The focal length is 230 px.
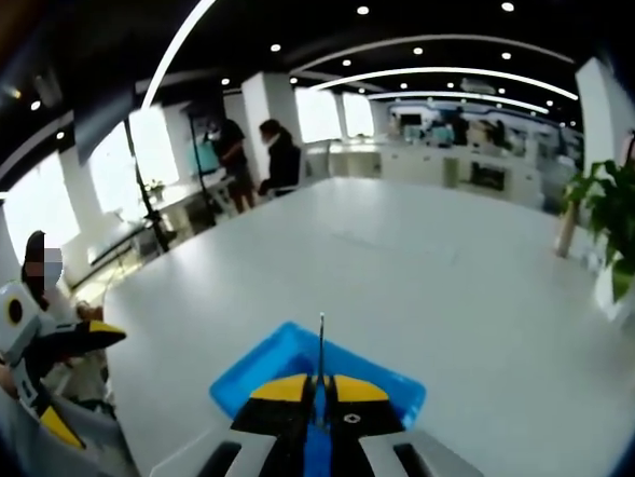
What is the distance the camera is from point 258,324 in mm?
317

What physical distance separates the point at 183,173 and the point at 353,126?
419.9 centimetres

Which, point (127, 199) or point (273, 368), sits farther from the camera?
point (127, 199)

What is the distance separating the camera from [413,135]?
424.0cm

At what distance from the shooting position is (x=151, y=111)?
274.1cm

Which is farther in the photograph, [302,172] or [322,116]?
[322,116]

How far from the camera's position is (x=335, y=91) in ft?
15.979

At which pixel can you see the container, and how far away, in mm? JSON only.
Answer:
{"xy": [254, 375], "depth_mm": 207}

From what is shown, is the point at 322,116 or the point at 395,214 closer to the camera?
the point at 395,214

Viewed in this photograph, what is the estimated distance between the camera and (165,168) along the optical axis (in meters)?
3.294

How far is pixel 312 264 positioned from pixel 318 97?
17.452ft

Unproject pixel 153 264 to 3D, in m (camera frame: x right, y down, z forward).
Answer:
(-0.515, 0.068, 0.581)

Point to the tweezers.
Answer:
(320,343)

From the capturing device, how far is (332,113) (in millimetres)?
5000

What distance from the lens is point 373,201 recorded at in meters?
0.762

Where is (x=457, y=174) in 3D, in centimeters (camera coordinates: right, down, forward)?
(186.7, -91.3, 257.8)

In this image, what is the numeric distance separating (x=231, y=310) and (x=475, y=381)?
377 mm

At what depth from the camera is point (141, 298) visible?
0.419 meters

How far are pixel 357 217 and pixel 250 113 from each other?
3778mm
